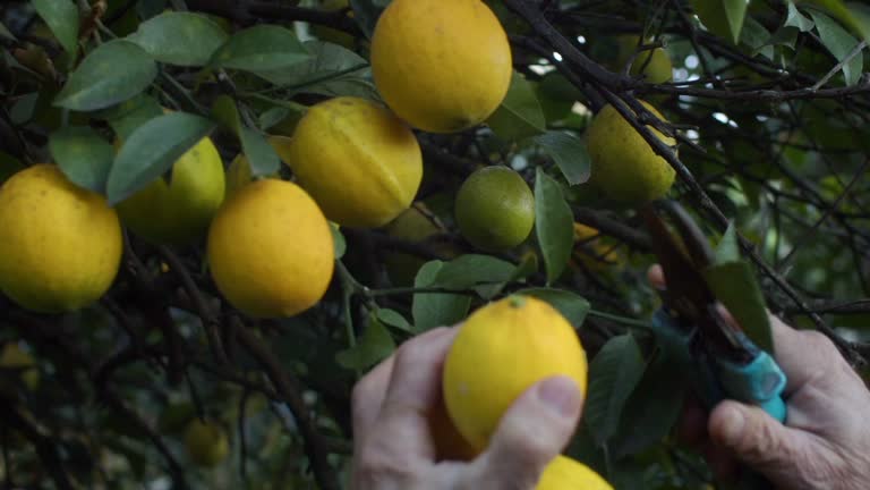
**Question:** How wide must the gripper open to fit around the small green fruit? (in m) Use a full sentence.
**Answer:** The width of the small green fruit is 0.049 metres.

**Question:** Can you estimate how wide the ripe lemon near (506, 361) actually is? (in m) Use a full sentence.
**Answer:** Side to side, the width of the ripe lemon near (506, 361) is about 0.067 metres.

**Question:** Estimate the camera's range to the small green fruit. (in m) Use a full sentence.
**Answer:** Looking through the camera, the small green fruit is about 0.993 metres away.

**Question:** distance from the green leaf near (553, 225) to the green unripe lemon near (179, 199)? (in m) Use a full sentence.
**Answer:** The estimated distance from the green unripe lemon near (179, 199) to the green leaf near (553, 225) is 0.189 metres.

